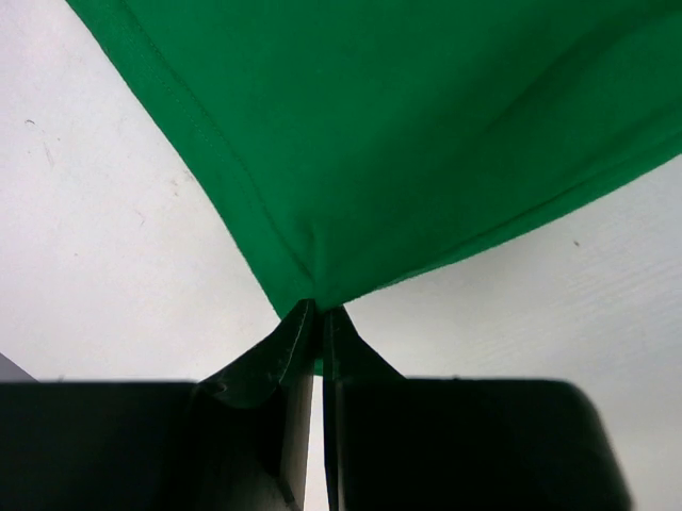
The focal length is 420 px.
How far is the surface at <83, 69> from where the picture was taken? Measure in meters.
~0.18 m
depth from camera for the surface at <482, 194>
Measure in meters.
~0.14 m
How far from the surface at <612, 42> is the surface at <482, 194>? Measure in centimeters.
~5 cm
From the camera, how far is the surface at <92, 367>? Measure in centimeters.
~29 cm
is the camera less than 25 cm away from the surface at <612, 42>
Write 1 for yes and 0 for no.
1
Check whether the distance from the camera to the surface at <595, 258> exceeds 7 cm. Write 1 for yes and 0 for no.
1
